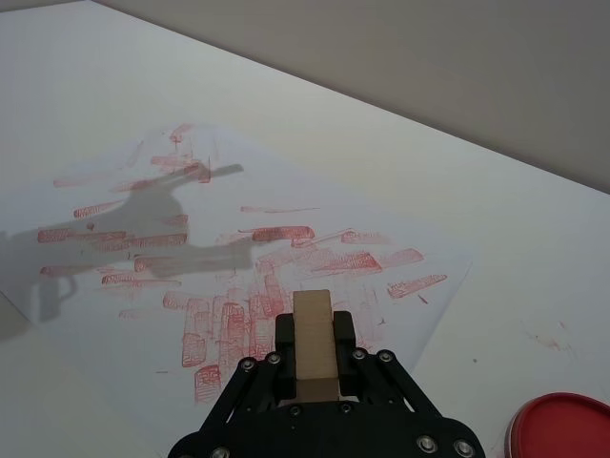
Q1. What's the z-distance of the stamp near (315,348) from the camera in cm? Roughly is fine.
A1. 15 centimetres

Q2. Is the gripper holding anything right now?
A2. Yes, it is holding a light wooden block between its black jaws.

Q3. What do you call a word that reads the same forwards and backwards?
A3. A palindrome

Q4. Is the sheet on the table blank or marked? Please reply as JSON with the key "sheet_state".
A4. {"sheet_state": "marked"}

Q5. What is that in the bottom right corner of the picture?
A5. It is a round red object that looks like a lid or an ink pad, only partly in view.

